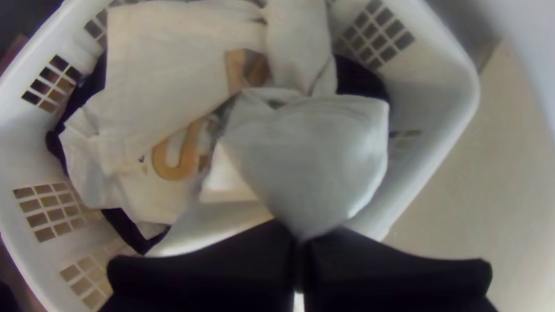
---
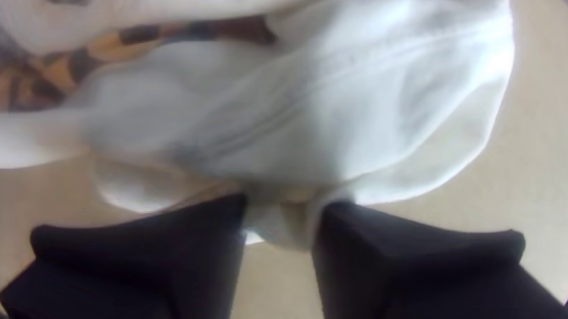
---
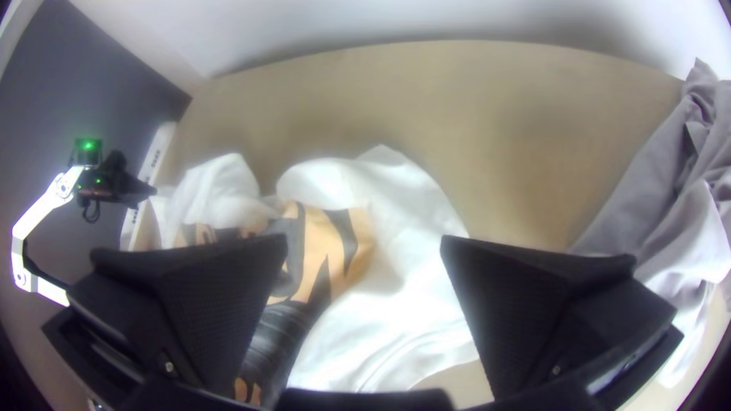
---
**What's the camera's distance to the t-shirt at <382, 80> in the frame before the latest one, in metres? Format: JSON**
{"estimate_m": 0.111}

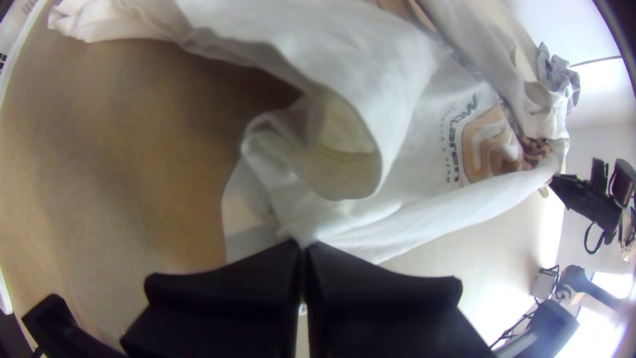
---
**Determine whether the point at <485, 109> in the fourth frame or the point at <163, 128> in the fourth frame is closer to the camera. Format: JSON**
{"estimate": "point at <163, 128> in the fourth frame"}

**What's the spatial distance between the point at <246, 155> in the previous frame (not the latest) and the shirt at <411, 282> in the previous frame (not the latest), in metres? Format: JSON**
{"estimate_m": 0.307}

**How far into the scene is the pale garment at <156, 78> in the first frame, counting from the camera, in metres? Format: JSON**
{"estimate_m": 0.288}

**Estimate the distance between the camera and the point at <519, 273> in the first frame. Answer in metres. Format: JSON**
{"estimate_m": 0.296}

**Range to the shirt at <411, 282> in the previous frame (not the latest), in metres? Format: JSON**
{"estimate_m": 0.156}

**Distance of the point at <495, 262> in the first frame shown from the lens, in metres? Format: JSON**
{"estimate_m": 0.282}

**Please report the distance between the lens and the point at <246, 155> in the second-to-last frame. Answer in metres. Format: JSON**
{"estimate_m": 0.360}

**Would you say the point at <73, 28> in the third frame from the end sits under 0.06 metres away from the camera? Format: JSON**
{"estimate": false}

